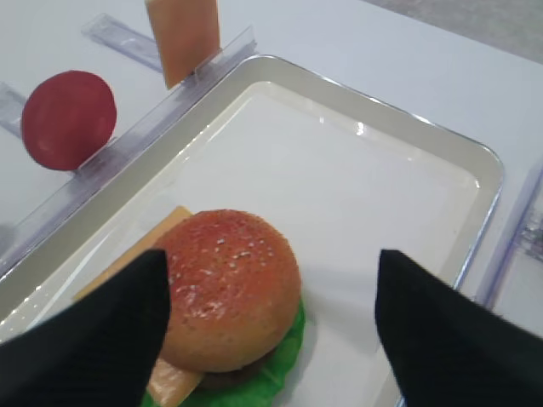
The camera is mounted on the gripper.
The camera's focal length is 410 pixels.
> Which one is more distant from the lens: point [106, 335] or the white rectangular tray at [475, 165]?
I'd go with the white rectangular tray at [475, 165].
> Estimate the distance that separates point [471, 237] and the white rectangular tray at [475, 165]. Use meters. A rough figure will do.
Somewhere around 0.07 meters.
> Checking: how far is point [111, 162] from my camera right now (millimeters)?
358 millimeters.
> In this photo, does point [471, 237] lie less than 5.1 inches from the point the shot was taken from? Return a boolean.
false
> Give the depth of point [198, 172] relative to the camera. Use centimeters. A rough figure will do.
About 36 centimeters from the camera.
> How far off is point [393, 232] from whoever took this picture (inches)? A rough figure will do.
That's 13 inches.
